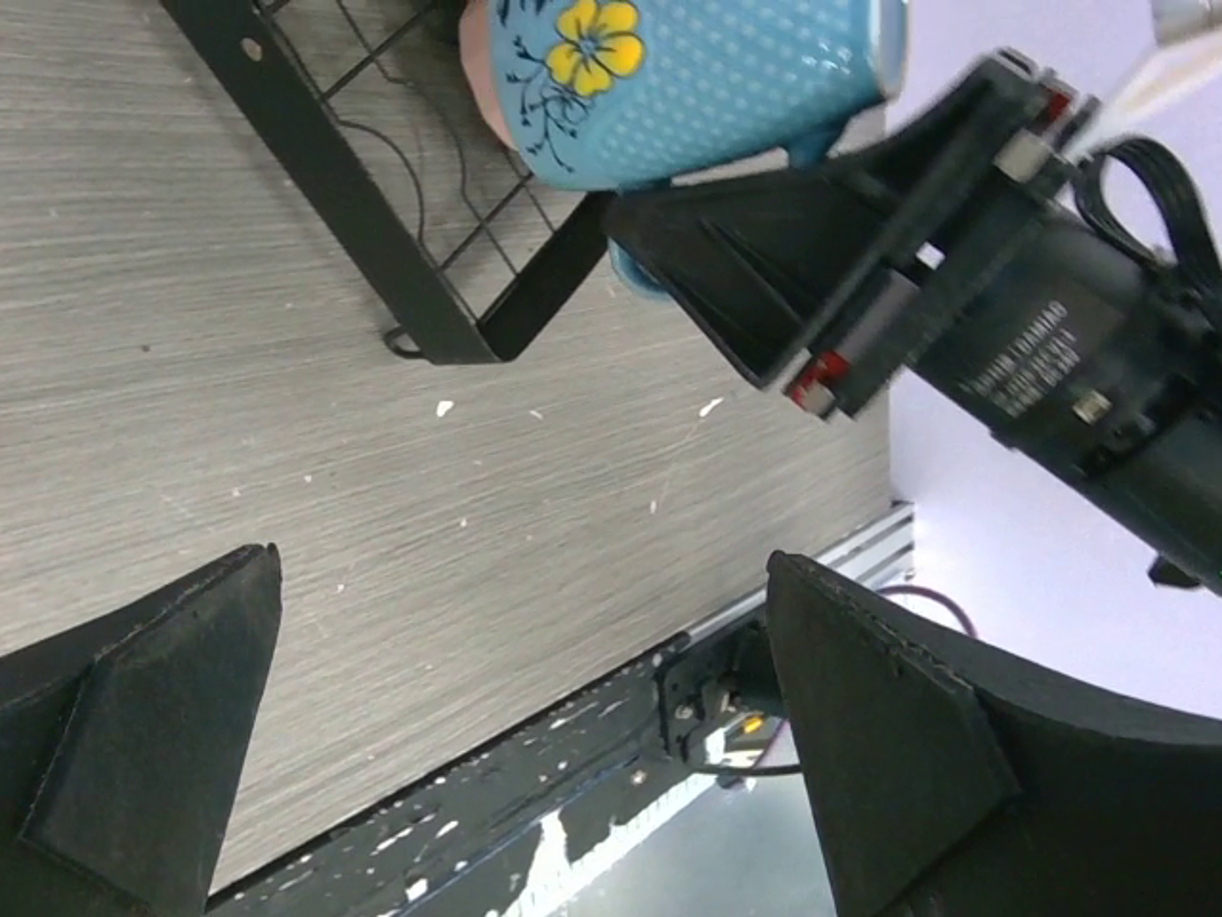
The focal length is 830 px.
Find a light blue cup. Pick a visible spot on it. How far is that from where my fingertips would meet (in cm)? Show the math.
Where the fingertips would meet: pixel (520, 562), depth ≈ 14.9 cm
Light blue cup: pixel (655, 90), depth ≈ 22.1 cm
Ahead = object depth - fingertip depth = 22.1 - 14.9 = 7.2 cm
Right of the fingertips ≈ 3.5 cm
Down from the fingertips ≈ -11.8 cm
Distance = √(ahead² + right² + down²) = √(7.2² + 3.5² + (-11.8)²) = 14.3 cm
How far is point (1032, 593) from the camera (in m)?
0.769
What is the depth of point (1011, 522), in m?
0.767
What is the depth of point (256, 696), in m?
0.136
